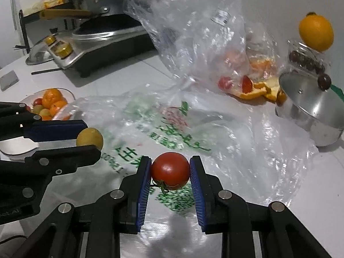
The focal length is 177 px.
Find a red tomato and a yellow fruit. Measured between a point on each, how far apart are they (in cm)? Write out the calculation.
Red tomato: at (170, 170), depth ≈ 11.1 cm
Yellow fruit: at (90, 138), depth ≈ 13.6 cm
Gap across the image ≈ 6.9 cm
Depth gap = 13.6 - 11.1 = 2.5 cm
Straight-line distance = √(gap across the image² + depth gap²) = √(6.9² + 2.5²) = 7.3 cm
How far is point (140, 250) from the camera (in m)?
0.136
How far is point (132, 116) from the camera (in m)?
0.272
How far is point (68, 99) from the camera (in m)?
0.291
